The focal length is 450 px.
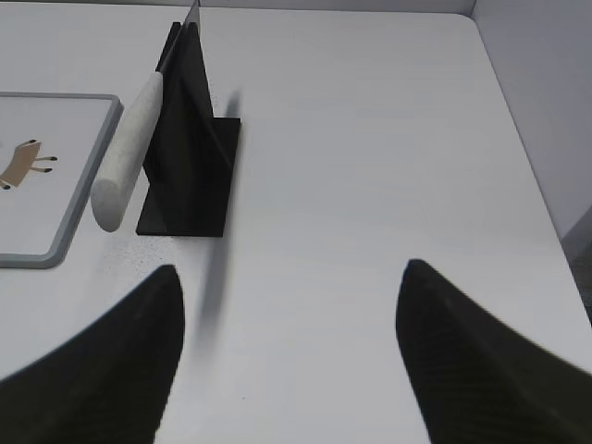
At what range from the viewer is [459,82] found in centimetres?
54.9

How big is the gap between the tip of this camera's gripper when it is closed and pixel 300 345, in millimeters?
245

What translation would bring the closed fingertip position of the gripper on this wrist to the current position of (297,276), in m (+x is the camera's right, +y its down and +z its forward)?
(0.001, 0.035, 0.267)

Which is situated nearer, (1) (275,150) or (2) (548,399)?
(2) (548,399)

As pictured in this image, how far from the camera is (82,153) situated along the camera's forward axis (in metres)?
0.467

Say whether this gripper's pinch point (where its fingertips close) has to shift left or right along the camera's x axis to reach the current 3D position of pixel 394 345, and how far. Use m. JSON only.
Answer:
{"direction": "right", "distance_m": 0.076}

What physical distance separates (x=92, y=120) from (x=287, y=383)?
0.349m

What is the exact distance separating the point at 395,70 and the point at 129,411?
21.36 inches

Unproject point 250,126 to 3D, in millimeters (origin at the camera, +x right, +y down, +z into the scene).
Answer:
(-53, -87, 500)

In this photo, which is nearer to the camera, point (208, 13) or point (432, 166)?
point (432, 166)

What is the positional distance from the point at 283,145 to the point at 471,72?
26.0cm

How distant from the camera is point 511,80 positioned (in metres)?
0.516

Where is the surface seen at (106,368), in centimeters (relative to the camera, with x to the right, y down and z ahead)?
(-3.1, 2.6, 7.4)

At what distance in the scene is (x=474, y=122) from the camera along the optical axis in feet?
1.660

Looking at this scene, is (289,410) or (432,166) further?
(432,166)

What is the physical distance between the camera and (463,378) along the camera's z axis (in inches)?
3.21

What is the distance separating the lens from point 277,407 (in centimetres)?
32.4

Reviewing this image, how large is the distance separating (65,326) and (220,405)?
0.141m

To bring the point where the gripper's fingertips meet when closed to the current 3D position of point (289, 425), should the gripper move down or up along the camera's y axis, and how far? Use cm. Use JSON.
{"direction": "down", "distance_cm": 12.8}

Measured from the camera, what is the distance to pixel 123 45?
58.5 cm

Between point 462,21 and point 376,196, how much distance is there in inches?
13.49

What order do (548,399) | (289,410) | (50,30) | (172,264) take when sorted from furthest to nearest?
(50,30) > (172,264) > (289,410) > (548,399)

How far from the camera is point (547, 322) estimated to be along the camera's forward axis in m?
0.365

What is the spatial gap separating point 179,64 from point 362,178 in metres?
0.202

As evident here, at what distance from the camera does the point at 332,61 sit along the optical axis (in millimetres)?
572

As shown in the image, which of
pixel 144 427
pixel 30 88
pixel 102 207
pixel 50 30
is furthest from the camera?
pixel 50 30

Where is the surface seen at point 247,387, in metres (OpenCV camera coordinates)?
(-0.037, 0.133, 0.333)
